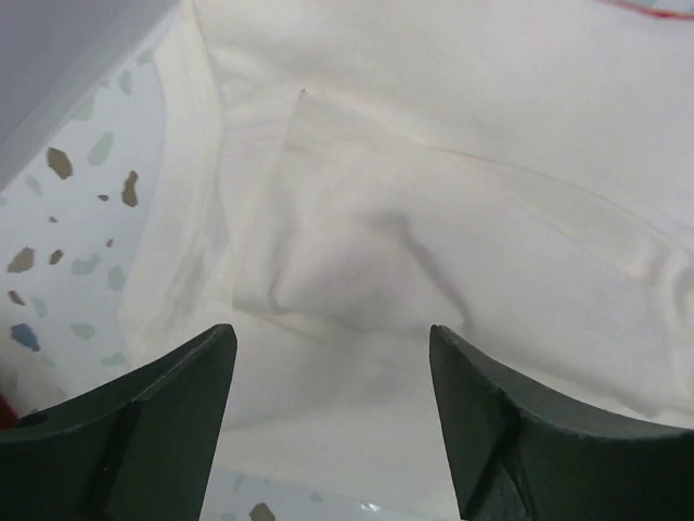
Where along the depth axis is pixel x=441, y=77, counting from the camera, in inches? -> 8.0 inches
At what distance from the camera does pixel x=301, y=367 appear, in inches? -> 8.7 inches
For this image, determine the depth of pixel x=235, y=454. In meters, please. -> 0.227 meters
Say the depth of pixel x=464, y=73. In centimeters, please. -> 20.3 centimeters
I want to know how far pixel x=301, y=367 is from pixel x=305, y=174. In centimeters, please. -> 10.0 centimeters
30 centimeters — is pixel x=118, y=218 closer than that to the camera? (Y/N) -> Y
